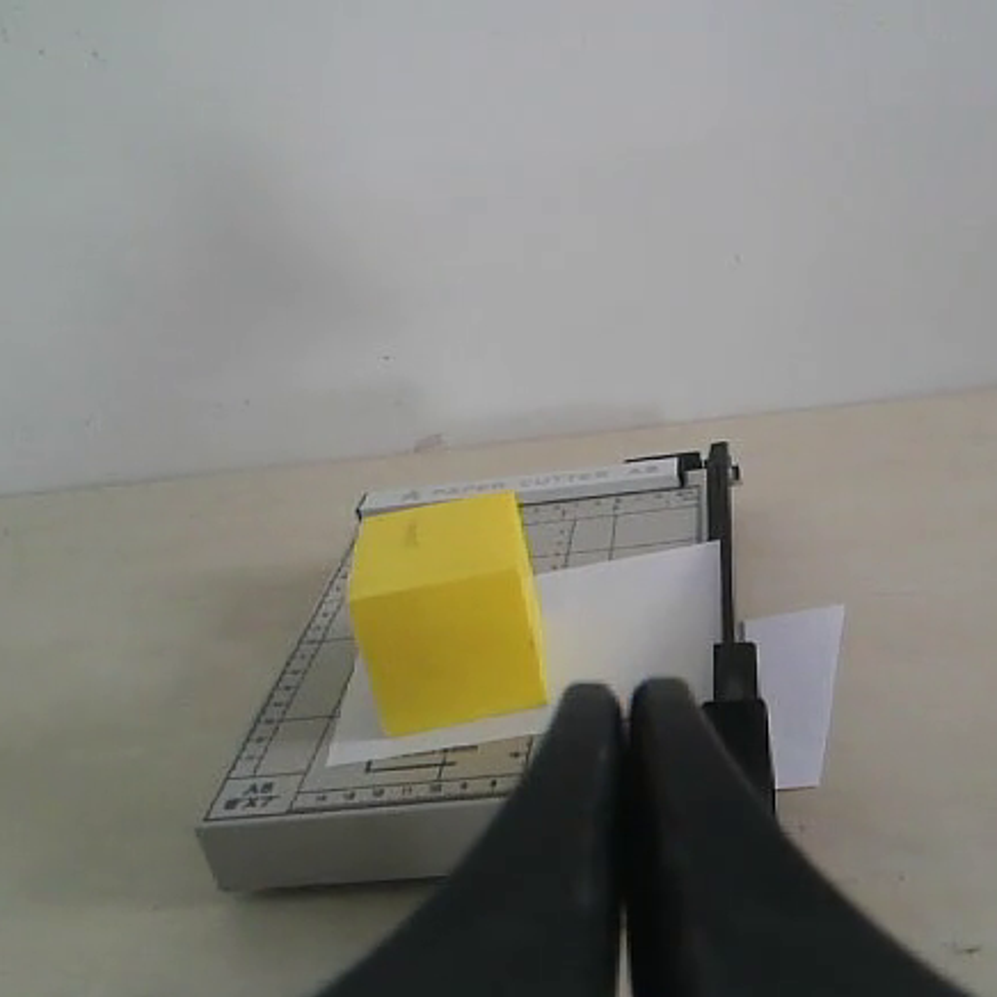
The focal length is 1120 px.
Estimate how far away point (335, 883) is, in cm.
39.6
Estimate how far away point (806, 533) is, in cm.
55.2
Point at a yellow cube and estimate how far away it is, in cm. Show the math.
Position in the image: (442, 593)
Edges: (423, 506), (466, 721)
Size in pixels = √((466 - 423)² + (721 - 506)²) = 219 px
Real size ≈ 8.2 cm
Depth = focal length · real size / size in pixels = 1120 · 8.2 / 219 = 41.9 cm
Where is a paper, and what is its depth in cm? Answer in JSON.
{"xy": [799, 645], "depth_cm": 47.3}
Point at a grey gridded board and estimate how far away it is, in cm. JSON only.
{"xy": [291, 817], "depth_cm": 37.7}
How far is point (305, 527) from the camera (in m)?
0.65
